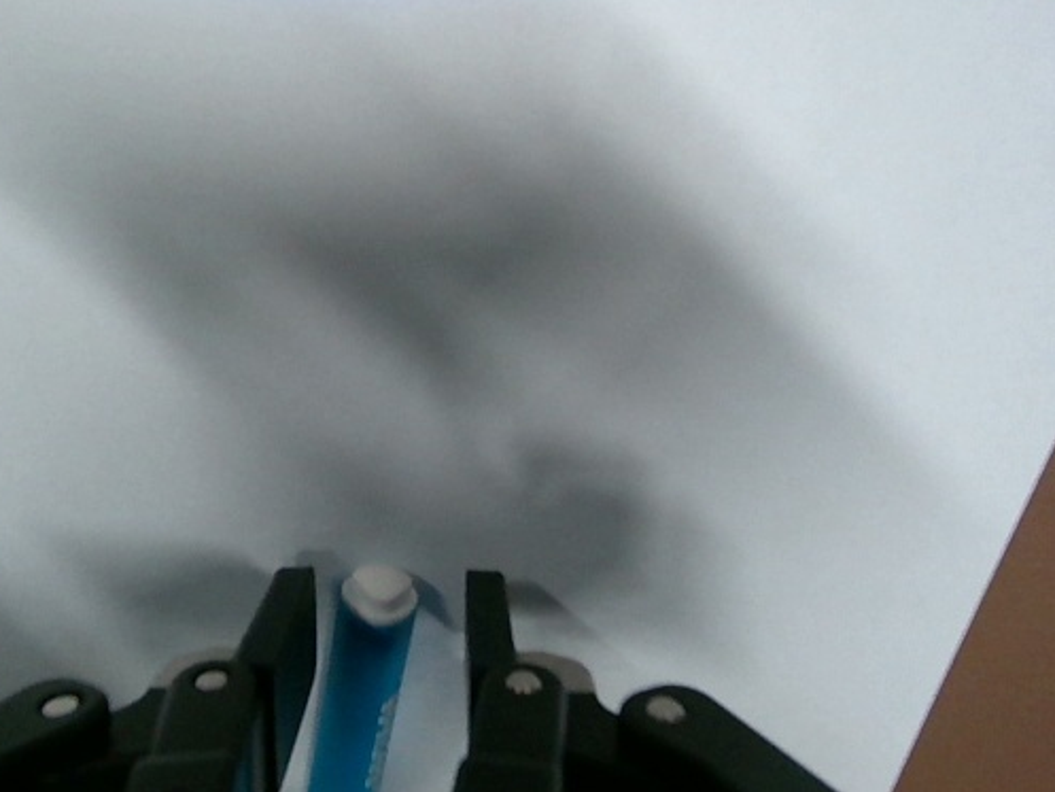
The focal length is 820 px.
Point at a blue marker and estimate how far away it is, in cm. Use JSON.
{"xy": [374, 616], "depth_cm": 15.9}
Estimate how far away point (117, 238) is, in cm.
15.2
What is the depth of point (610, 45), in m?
0.140
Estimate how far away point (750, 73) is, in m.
0.140
